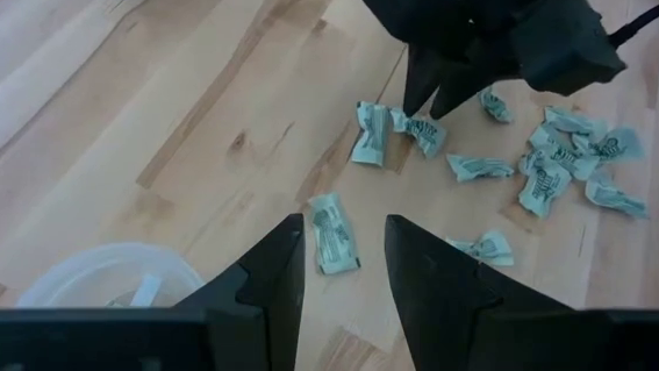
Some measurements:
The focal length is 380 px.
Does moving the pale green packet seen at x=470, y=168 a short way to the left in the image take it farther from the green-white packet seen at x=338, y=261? no
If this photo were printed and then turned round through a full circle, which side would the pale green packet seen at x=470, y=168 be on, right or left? right
